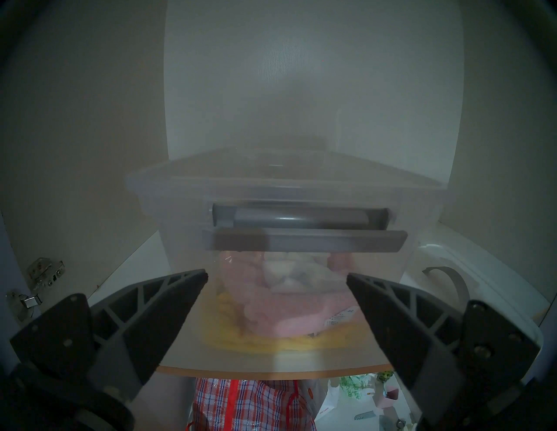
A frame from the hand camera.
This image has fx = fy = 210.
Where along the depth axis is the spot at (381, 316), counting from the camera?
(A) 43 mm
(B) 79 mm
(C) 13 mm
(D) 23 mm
(B)
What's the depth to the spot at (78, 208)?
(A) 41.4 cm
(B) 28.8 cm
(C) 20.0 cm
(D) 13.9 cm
(B)
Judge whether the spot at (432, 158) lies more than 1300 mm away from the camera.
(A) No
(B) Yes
(A)
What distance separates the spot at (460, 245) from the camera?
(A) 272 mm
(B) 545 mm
(B)
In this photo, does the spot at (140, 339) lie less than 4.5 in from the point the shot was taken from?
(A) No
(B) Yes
(B)
